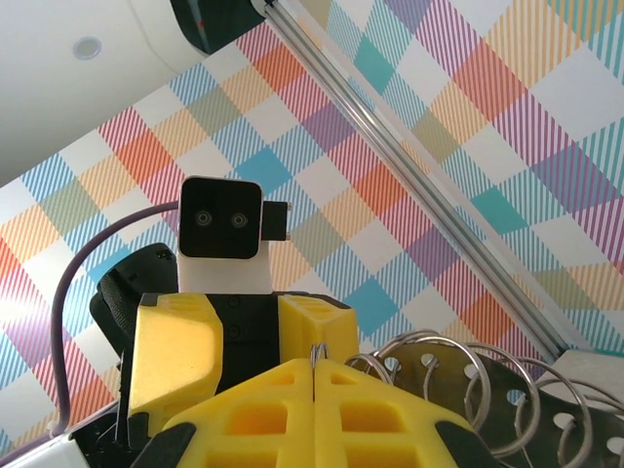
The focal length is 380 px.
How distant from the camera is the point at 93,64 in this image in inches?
76.84

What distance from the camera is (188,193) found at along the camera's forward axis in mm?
194

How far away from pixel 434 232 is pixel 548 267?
220 millimetres

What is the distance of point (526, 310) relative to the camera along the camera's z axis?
772 mm

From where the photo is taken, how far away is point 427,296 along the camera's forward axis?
78.2 cm

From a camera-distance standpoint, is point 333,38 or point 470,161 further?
point 333,38

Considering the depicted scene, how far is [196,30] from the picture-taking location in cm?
208.0

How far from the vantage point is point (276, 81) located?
2.741 feet

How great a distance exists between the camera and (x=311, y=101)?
2.742 ft

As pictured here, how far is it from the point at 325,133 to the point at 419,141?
203 millimetres

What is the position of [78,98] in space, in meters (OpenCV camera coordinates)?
(-1.234, -0.735, 2.046)

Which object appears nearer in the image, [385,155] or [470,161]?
[470,161]

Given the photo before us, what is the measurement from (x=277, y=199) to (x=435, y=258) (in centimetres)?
35.1

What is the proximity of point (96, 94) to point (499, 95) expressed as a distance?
7.225ft

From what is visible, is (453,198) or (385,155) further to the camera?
(385,155)

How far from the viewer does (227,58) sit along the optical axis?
833 mm

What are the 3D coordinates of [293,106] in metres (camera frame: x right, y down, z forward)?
(-0.029, -0.279, 0.830)

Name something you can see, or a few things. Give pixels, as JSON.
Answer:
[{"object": "small silvery rings", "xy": [458, 390]}]
